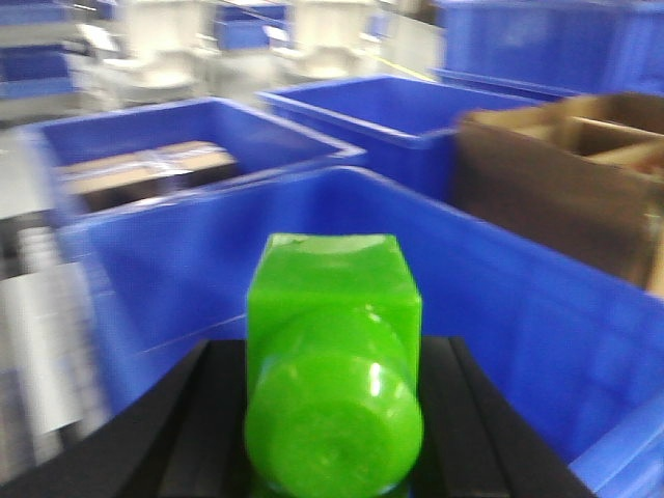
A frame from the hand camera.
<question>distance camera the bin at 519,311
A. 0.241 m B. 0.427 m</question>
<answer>B</answer>
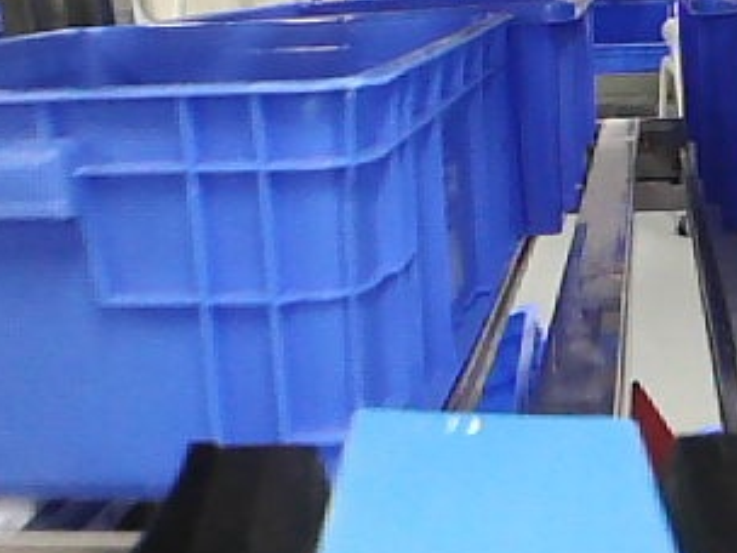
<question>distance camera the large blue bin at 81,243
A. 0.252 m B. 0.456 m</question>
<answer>B</answer>
